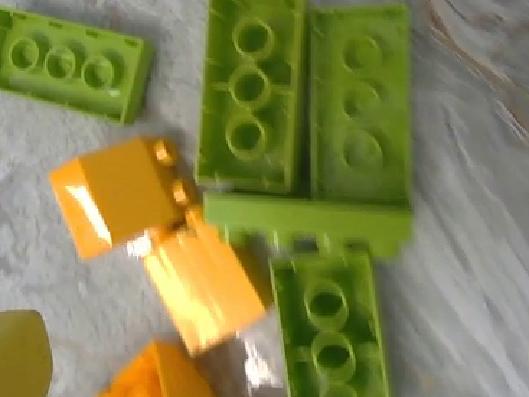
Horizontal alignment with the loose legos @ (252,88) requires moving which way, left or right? left
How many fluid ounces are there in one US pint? 16 fluid ounces
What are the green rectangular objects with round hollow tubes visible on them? They are green plastic toy building bricks.
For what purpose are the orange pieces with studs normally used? They are normally used for building models by connecting them with other toy bricks.
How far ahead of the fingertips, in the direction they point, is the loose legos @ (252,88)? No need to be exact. 0.10 metres
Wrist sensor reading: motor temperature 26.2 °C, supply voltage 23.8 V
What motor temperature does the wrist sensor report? The wrist sensor reports a motor temperature of 26.2 °C.
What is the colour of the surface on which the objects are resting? Grey
